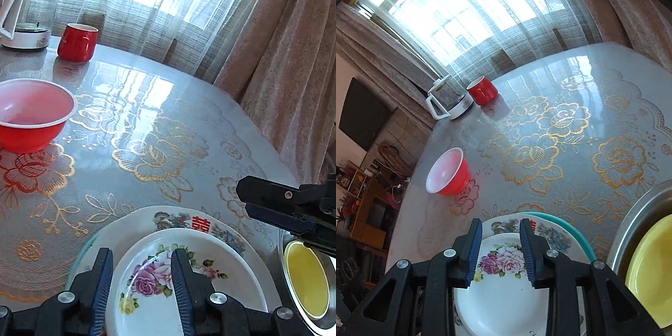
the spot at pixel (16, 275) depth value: 13cm.
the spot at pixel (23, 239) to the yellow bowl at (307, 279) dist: 38cm.
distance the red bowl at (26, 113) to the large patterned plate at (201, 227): 26cm.
